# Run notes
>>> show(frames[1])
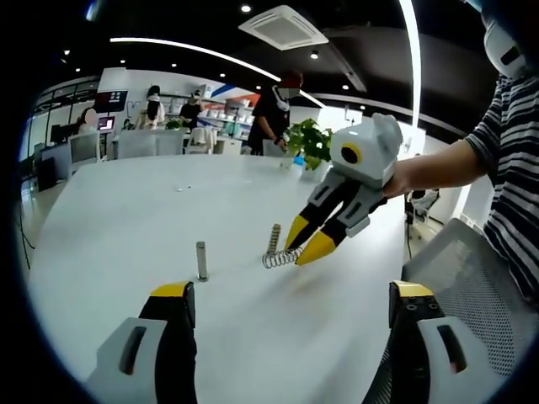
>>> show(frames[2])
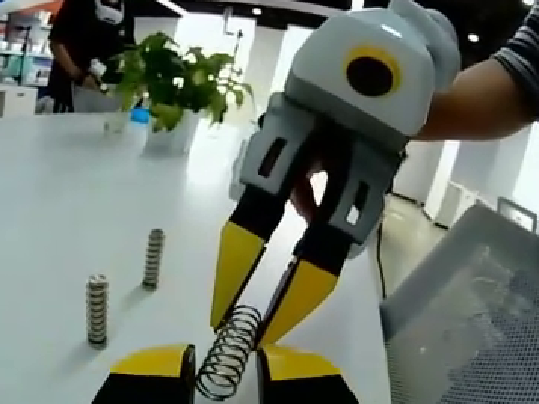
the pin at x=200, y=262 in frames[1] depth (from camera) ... 19 centimetres
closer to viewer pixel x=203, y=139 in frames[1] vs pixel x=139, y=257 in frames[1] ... pixel x=139, y=257 in frames[1]
